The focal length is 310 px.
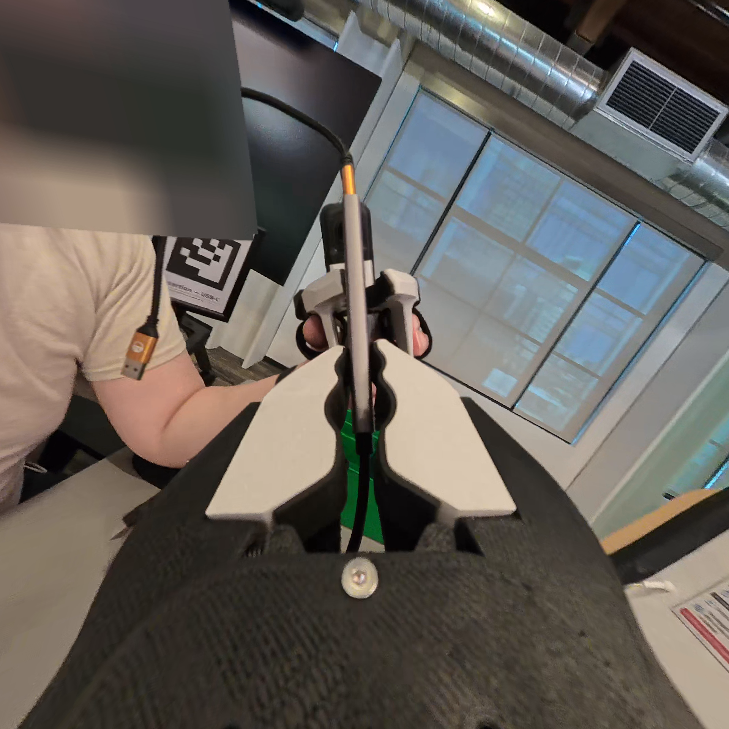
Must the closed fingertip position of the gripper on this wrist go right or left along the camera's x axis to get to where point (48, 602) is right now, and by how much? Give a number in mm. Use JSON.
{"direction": "left", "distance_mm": 251}

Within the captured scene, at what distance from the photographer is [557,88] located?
1896 mm

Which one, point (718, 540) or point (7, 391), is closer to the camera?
point (7, 391)

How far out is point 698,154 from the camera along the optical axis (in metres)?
1.80

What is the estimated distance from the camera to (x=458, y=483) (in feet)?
0.23

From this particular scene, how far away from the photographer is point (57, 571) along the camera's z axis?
26.5 centimetres

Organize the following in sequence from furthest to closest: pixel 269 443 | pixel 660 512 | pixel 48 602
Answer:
pixel 660 512 > pixel 48 602 > pixel 269 443

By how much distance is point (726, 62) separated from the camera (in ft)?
6.44

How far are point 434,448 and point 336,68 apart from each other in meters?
1.77

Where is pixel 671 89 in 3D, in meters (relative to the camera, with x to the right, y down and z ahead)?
(1.754, -1.571, 1.750)

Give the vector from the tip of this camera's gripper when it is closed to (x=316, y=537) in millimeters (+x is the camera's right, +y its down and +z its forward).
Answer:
(-48, 185, 170)

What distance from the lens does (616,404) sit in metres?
2.95

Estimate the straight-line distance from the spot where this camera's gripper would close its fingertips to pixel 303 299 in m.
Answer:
0.06

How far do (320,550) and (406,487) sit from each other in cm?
31.4

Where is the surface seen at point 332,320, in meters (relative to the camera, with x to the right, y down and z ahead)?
(-0.019, -0.026, 0.181)

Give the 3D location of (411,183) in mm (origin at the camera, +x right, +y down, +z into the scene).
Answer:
(426, -1640, 2778)

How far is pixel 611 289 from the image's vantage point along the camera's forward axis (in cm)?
285.4

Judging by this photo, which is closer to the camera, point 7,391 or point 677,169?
point 7,391

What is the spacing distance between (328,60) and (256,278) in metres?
1.70

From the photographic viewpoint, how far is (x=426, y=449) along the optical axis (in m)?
0.08

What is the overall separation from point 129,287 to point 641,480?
12.932 feet

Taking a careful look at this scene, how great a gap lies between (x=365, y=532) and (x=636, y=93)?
2733 mm

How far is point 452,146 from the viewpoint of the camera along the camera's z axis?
8.872ft

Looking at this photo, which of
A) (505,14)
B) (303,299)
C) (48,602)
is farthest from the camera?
(505,14)

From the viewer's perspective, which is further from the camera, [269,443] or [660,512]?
[660,512]

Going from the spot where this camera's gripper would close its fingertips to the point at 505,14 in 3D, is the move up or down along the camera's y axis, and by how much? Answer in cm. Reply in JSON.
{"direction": "up", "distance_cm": 206.2}

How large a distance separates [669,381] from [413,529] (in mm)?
3785
